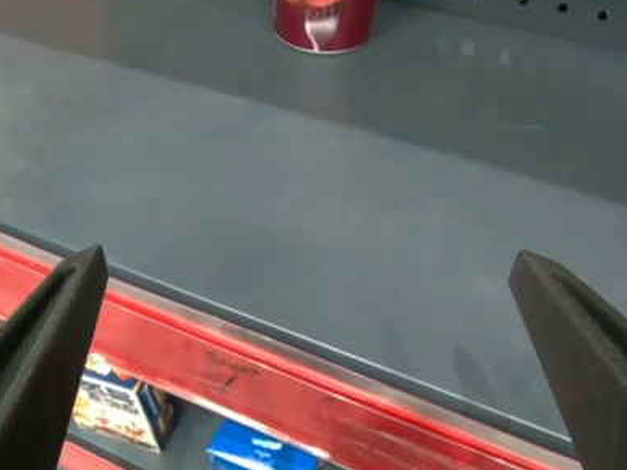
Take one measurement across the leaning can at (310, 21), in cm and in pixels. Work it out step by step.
Physical size: about 6.4 cm
Endpoints: (274, 21), (371, 21)
Apparent size = 371 - 274 = 97 px
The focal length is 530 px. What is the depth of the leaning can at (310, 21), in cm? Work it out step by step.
Distance from the camera = focal length * physical size / apparent size = 530 * 6.4 / 97 = 35.0 cm
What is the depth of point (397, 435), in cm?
22.6
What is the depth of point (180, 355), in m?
0.251
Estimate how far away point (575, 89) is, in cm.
33.7
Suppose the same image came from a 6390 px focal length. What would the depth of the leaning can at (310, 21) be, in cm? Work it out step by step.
Distance from the camera = focal length * physical size / apparent size = 6390 * 6.4 / 97 = 421.6 cm
